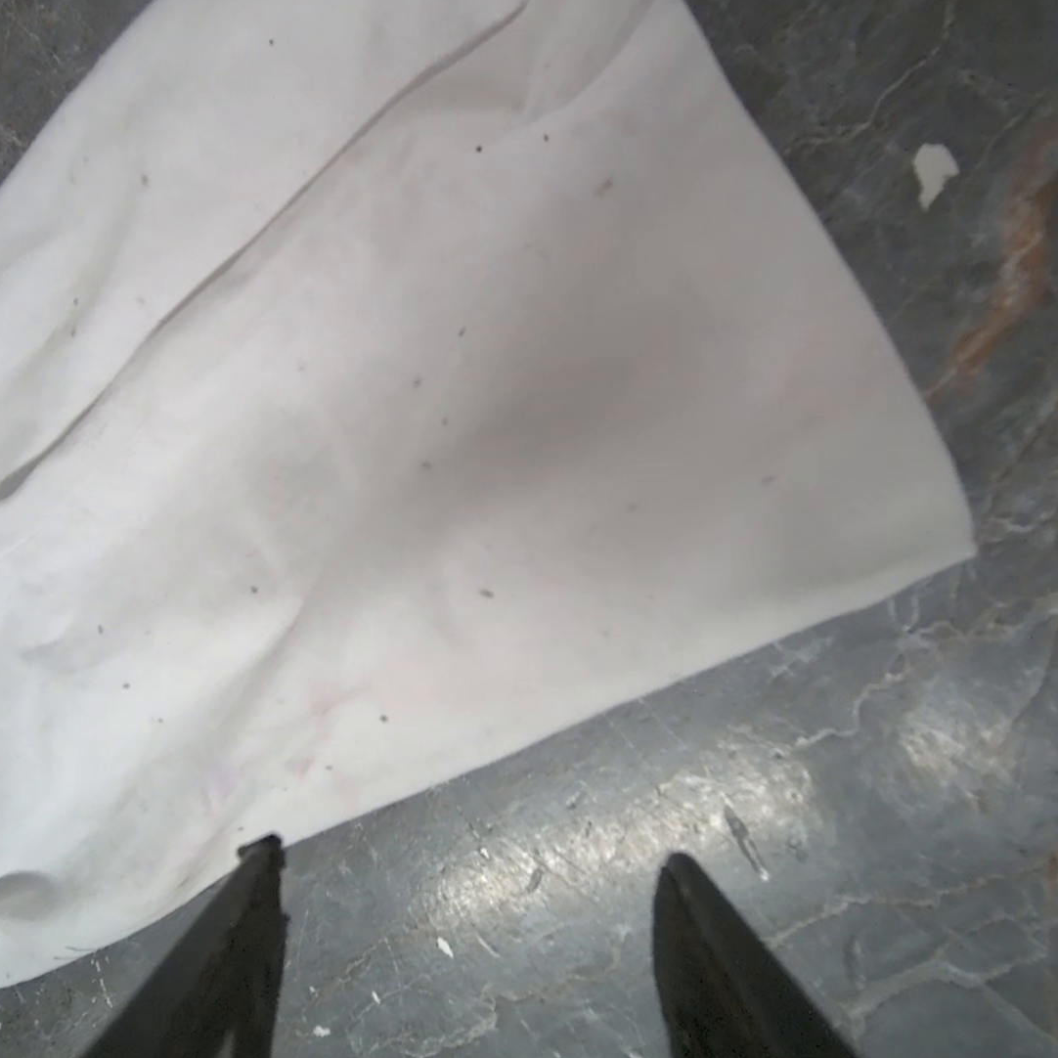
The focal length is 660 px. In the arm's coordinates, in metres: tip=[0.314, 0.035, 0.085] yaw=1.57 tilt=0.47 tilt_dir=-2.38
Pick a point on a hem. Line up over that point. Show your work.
Hem: pixel (588, 692)
Where the gripper would land: (588, 686)
Error right in the image: about 0.000 m
Error up in the image: about -0.002 m
Image right, in the arm's axes = (cos(yaw), sin(yaw)) = (cos(1.57), sin(1.57)) = (0.001, 1.000)
Image up, in the arm's axes = (-sin(yaw), cos(yaw)) = (-1.000, 0.001)
Move = error right * image right + error up * image up = 0.000 * (0.001, 1.000) + (-0.002) * (-1.000, 0.001) = (0.002, 0.000) m
Target = tip + move = (0.314, 0.035) + (0.002, 0.000) = (0.316, 0.035) m
Length of the move = sqrt(0.002^2 + 0.000^2) = 0.002 m
Lined up to begin with (within 0.02 m)? 0.002 < 0.02, so yes
